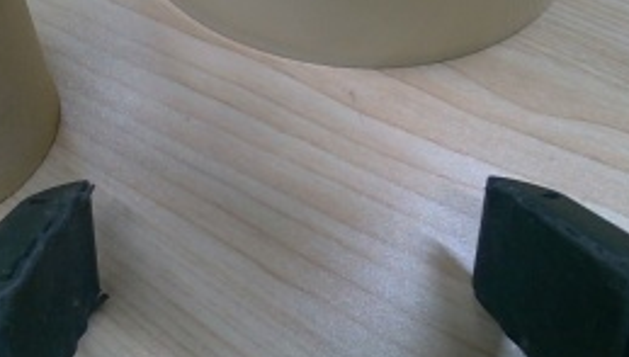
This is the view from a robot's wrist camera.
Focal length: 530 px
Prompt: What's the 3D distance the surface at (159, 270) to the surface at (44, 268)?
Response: 37 mm

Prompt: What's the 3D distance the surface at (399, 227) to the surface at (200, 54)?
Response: 64 mm

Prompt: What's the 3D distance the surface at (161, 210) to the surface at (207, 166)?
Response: 14 mm

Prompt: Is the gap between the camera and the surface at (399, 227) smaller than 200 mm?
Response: yes

